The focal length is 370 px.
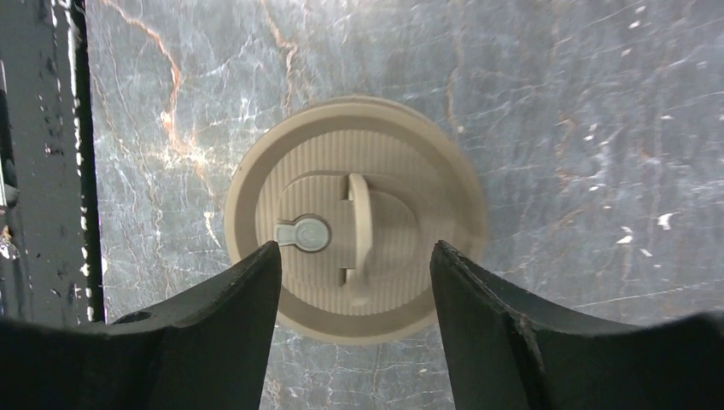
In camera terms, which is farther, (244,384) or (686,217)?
(686,217)

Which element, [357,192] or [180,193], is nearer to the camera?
[357,192]

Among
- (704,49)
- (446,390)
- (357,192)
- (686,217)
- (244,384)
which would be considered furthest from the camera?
(446,390)

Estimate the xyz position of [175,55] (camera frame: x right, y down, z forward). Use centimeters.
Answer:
(-10.2, -8.3, 20.2)

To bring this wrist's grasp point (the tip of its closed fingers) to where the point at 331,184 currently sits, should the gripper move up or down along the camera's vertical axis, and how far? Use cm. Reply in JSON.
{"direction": "up", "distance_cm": 2.6}

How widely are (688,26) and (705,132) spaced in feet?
0.20

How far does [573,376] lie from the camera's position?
5.4cm

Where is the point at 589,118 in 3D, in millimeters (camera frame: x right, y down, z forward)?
(131, -50, 209)

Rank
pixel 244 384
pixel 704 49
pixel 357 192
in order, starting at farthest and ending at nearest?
pixel 704 49, pixel 357 192, pixel 244 384

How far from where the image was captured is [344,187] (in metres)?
0.16

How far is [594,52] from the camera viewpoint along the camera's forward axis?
19.9 centimetres

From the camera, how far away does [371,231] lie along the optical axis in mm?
153

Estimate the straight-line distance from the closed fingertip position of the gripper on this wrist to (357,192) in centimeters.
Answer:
2.2

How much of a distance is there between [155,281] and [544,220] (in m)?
0.25

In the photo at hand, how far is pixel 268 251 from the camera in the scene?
129 mm

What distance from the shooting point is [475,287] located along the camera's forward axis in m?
0.10

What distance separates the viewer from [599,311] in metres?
0.25

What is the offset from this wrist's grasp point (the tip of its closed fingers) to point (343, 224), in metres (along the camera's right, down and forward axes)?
(-0.006, -0.009, 0.012)

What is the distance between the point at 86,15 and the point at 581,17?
10.40 inches

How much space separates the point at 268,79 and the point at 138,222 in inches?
4.82

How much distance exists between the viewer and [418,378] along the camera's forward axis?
0.867ft

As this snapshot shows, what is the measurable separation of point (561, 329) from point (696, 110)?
0.737 feet

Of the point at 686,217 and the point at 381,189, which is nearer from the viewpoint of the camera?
the point at 381,189

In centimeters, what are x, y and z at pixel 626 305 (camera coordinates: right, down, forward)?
(17.8, 6.6, 24.5)

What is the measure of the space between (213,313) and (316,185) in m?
0.09

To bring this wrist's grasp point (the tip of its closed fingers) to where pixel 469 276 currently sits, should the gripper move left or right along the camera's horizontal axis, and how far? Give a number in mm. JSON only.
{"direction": "right", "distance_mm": 32}

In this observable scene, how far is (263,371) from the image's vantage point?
0.12 metres
